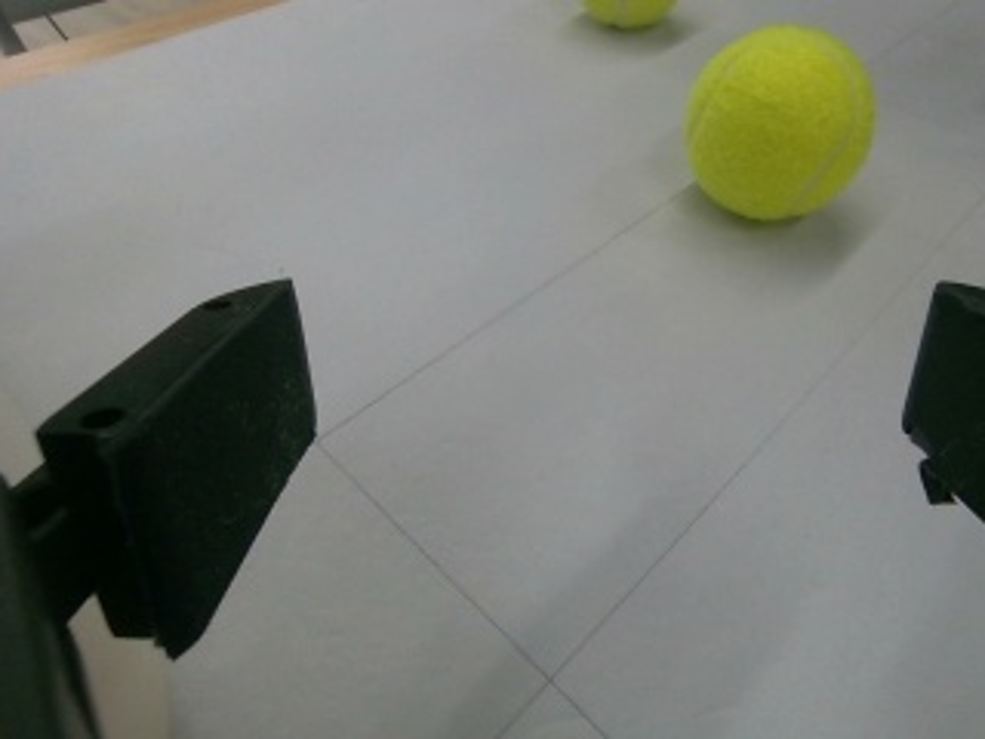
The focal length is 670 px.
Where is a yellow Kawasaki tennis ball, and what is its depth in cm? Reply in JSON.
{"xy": [780, 103], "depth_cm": 21.2}
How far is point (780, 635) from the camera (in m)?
0.148
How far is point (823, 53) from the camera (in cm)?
21.6
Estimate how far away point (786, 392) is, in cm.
19.8
